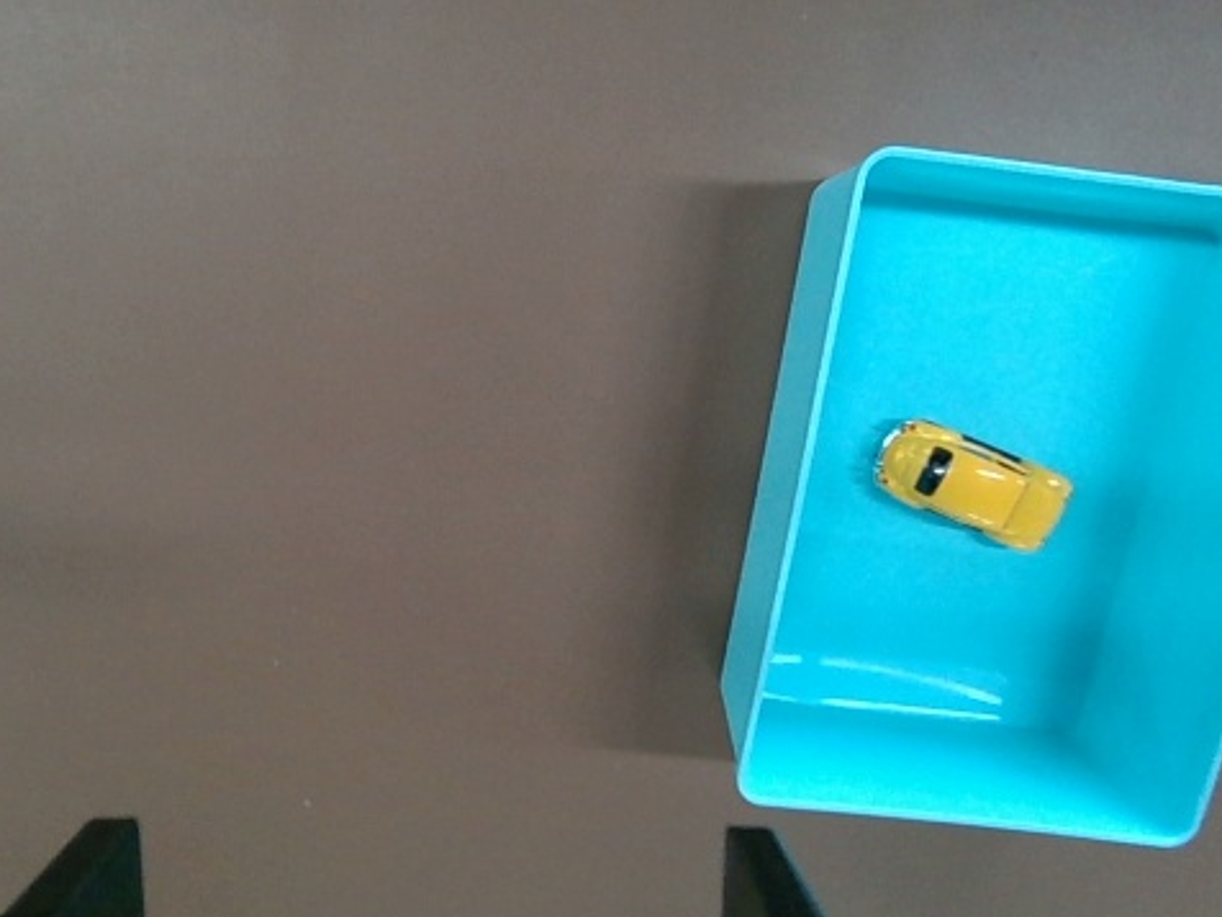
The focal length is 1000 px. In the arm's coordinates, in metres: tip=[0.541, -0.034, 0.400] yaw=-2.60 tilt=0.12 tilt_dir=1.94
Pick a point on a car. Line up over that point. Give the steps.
Car: pixel (943, 471)
Spot straight below the gripper: (495, 422)
Offset right in the picture ≈ 0.240 m
Offset up in the picture ≈ -0.023 m
Picture right, in the arm's axes = (cos(yaw), sin(yaw)) = (cos(-2.60), sin(-2.60)) = (-0.857, -0.516)
Picture up, in the arm's axes = (-sin(yaw), cos(yaw)) = (0.516, -0.857)
Move = offset right * picture right + offset up * picture up = 0.240 * (-0.857, -0.516) + (-0.023) * (0.516, -0.857) = (-0.218, -0.104) m
New position = tip + move = (0.541, -0.034) + (-0.218, -0.104) = (0.323, -0.138) m
Distance to move = sqrt((-0.218)^2 + (-0.104)^2) = 0.242 m
Already lined up (within 0.02 m)? 0.242 >= 0.02, so no
